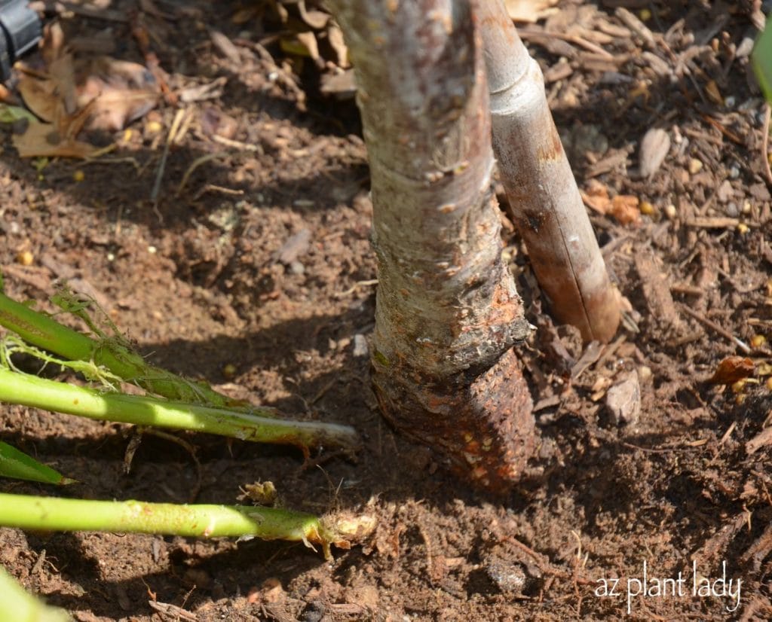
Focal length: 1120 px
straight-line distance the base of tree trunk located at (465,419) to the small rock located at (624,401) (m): 0.064
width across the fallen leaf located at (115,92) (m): 0.030
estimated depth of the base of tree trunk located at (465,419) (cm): 35.4
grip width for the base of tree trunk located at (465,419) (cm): 5.6
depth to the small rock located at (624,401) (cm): 38.4
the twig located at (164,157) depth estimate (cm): 45.0
